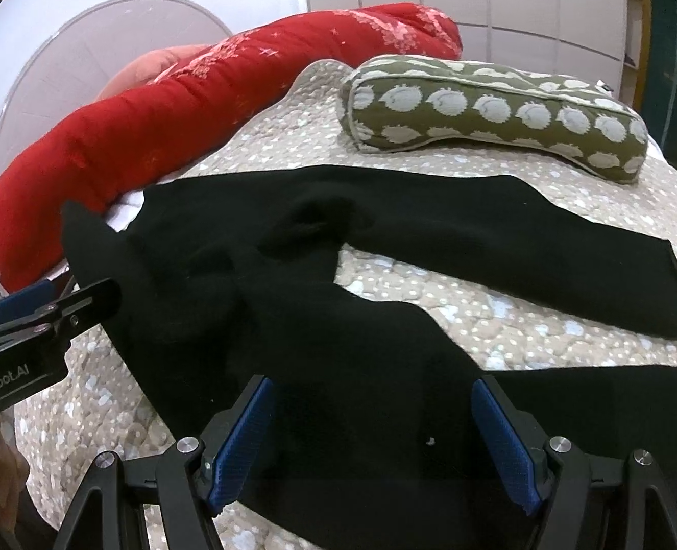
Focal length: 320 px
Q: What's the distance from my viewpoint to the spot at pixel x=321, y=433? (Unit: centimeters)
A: 13.1cm
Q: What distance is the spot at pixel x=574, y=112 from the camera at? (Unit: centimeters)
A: 24.7cm
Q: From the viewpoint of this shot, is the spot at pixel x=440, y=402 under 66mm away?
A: nope
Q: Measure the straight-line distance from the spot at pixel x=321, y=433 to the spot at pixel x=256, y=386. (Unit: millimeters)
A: 47mm
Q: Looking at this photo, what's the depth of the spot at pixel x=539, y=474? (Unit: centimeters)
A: 5.4cm
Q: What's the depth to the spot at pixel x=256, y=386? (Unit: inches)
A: 4.1in
